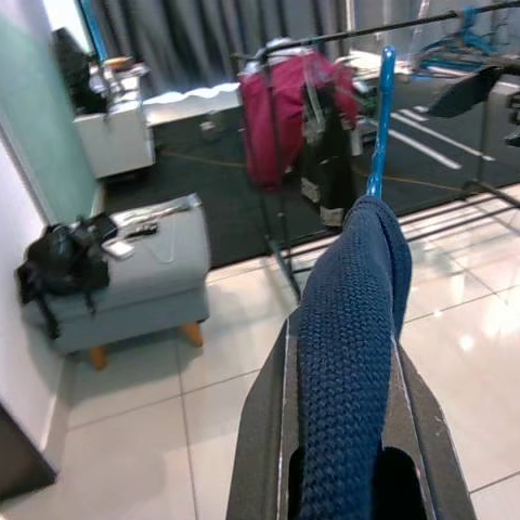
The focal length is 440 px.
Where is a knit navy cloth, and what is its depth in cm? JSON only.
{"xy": [359, 284], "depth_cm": 9.1}
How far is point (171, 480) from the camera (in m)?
1.039
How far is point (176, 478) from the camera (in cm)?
104.3
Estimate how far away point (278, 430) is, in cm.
6.7
